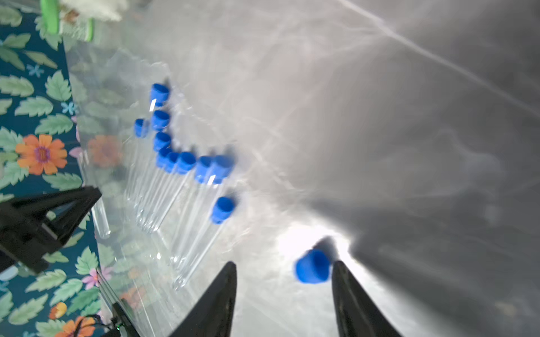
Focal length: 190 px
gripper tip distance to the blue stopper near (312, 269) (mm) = 20
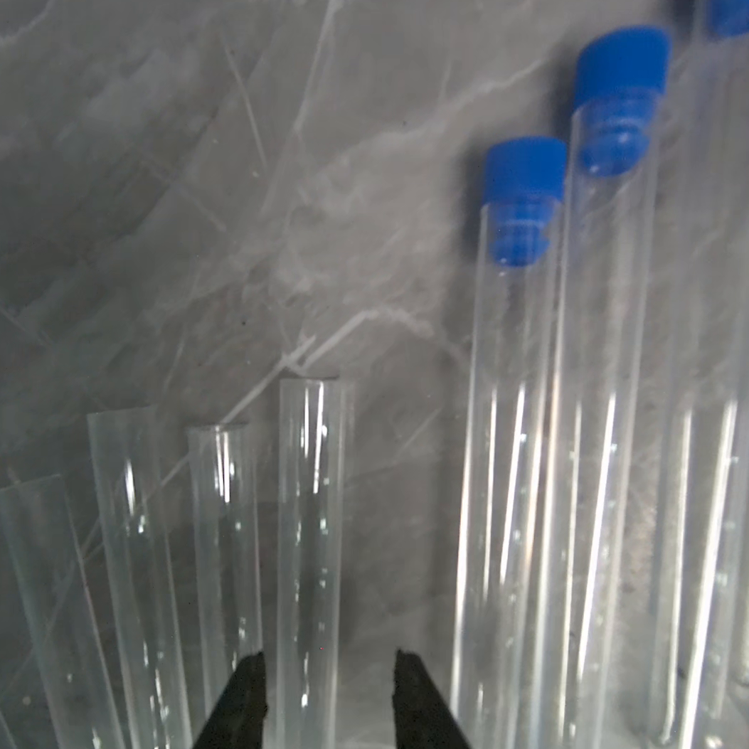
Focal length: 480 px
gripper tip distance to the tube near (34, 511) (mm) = 98
